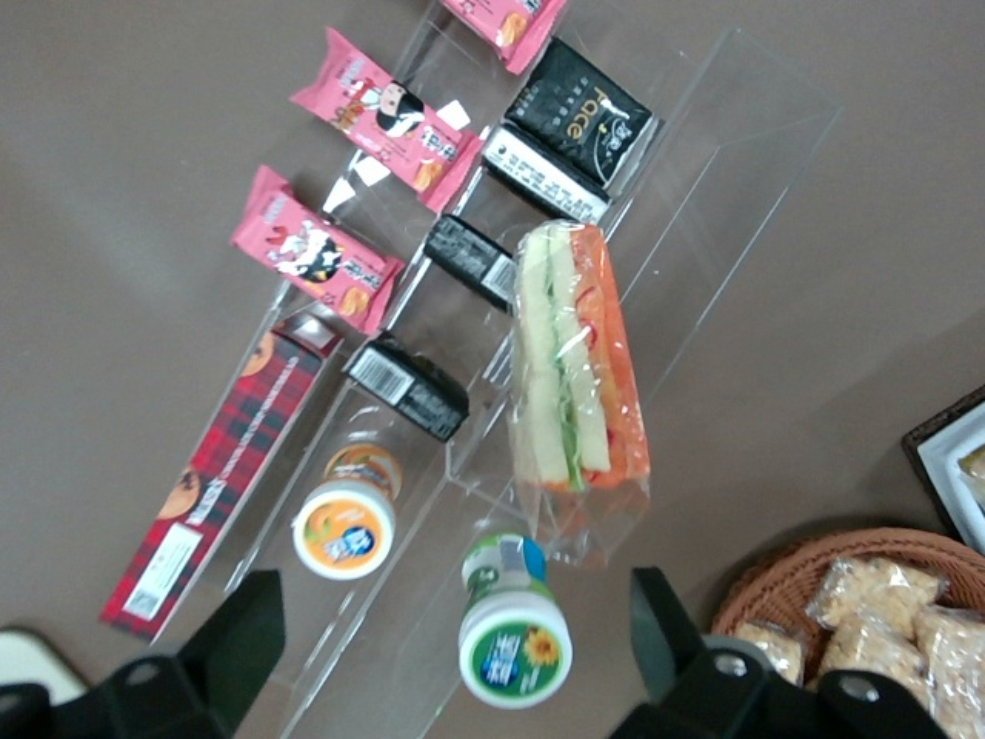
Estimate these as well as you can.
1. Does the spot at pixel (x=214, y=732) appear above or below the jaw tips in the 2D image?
The spot at pixel (x=214, y=732) appears below the jaw tips in the 2D image.
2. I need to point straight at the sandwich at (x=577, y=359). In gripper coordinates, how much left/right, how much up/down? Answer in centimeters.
The alignment correction needed for the sandwich at (x=577, y=359) in the tool frame is 4.5cm right and 4.3cm up.
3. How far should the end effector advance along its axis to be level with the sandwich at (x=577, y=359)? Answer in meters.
About 0.121m along the axis.
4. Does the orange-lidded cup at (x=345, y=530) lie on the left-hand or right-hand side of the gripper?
For the orange-lidded cup at (x=345, y=530), it's left.
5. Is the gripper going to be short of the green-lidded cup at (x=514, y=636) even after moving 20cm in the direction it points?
no
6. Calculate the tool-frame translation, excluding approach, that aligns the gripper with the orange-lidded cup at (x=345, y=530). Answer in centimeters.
It's 7.7cm left and 5.8cm down in the gripper's frame.
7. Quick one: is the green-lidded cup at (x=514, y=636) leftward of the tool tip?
no
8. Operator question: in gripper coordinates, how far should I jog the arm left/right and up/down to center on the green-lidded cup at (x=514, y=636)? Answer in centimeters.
To line the gripper up with the green-lidded cup at (x=514, y=636) in its own frame, it should move 1.7cm right and 9.0cm down.
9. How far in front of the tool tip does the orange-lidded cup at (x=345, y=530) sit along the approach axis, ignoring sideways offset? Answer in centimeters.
About 16.9cm.
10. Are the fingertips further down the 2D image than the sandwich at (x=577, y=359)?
Yes.
